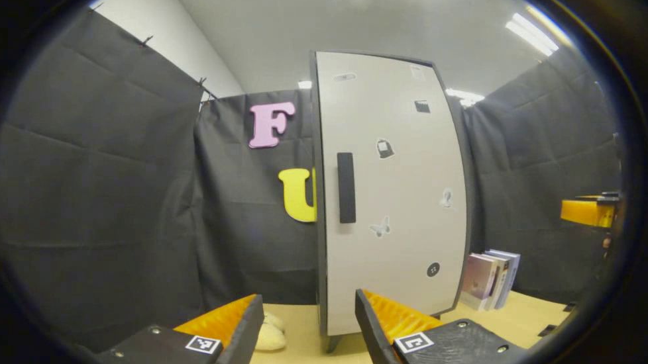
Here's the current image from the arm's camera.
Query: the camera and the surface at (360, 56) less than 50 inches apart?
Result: yes
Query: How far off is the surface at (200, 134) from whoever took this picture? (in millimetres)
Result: Looking through the camera, the surface at (200, 134) is about 1134 millimetres away.
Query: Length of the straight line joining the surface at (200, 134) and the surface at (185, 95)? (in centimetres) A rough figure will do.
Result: Measured point to point, the surface at (200, 134) and the surface at (185, 95) are 33 centimetres apart.
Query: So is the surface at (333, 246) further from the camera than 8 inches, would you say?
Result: yes
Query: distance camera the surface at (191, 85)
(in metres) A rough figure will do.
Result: The camera sees the surface at (191, 85) at a depth of 1.11 metres.
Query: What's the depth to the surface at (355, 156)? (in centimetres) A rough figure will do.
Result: The depth of the surface at (355, 156) is 48 centimetres.
